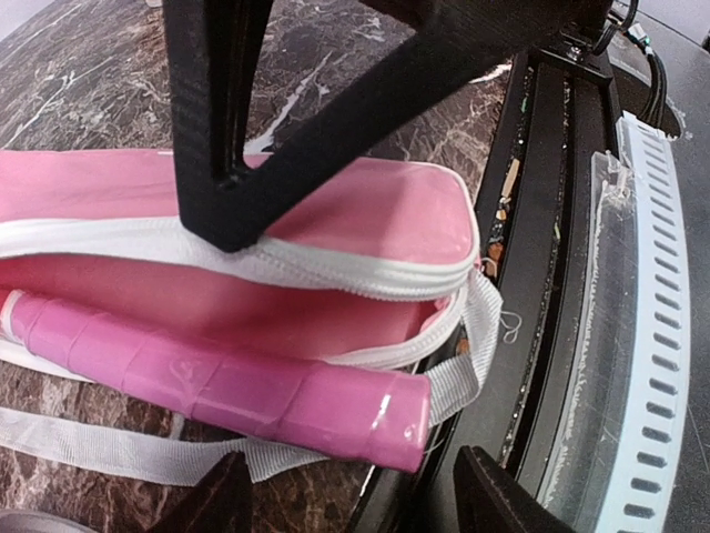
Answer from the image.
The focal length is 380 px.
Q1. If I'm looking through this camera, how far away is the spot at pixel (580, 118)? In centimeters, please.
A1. About 20.1 centimeters.

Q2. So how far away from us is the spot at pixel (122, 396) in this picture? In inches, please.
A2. About 5.0 inches.

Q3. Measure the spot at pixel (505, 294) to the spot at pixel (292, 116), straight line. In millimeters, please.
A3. About 143 millimeters.

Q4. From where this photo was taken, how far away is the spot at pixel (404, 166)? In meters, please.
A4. About 0.136 meters.

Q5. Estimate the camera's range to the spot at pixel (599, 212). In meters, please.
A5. About 0.161 meters.

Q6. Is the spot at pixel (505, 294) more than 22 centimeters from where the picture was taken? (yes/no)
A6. No.

